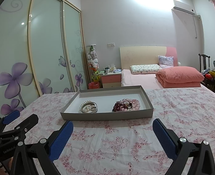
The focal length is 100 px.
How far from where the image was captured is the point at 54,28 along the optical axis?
115.9cm

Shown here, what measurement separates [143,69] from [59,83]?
5.134 feet

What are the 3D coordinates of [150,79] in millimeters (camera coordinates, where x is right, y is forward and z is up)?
(725, 1488, 145)

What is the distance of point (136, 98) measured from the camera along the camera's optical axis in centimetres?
40.7

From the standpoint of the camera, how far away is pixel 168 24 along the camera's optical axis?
1.685 metres

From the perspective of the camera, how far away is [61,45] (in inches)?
55.24

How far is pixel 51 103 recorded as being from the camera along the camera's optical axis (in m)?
0.470

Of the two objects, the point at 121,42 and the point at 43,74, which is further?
the point at 121,42

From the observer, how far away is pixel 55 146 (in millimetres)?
62

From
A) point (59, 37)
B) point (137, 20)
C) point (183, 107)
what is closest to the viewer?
point (183, 107)

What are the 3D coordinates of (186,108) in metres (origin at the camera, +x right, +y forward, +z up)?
(0.302, 0.265, -0.078)

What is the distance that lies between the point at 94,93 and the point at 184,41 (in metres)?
2.805

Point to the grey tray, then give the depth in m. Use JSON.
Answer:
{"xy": [107, 116], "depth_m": 0.290}

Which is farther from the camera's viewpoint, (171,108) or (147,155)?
(171,108)

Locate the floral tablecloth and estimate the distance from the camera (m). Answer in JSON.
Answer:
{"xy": [129, 147], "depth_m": 0.192}

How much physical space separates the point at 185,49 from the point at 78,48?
2772 mm

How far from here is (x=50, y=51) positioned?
1162 mm

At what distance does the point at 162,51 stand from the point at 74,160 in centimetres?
249.7

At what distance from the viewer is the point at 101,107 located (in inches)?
15.11
